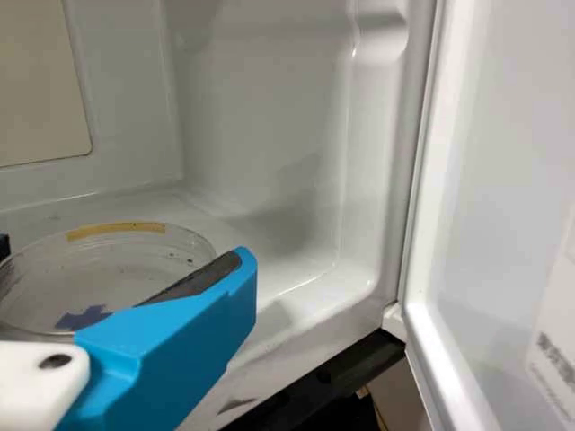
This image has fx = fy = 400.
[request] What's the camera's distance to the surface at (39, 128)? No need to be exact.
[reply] The depth is 31 centimeters.
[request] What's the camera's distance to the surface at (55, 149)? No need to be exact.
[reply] The depth is 32 centimeters.
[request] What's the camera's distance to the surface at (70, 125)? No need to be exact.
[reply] The depth is 32 centimeters.
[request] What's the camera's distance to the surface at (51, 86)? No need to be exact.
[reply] The depth is 30 centimeters.
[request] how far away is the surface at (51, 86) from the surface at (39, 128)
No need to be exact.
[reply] Best guess: 3 centimeters.
